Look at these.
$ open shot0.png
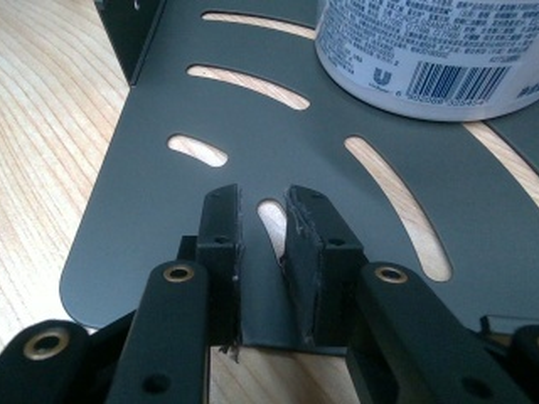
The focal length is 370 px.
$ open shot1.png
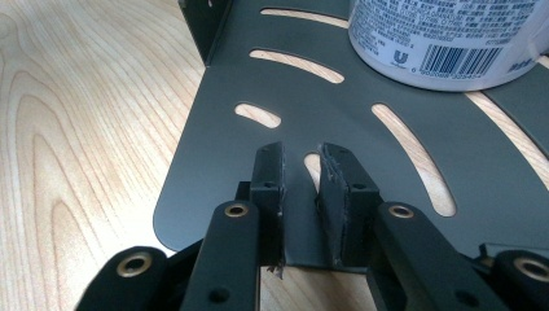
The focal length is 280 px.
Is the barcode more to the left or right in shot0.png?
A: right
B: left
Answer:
A
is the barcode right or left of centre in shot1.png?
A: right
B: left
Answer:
A
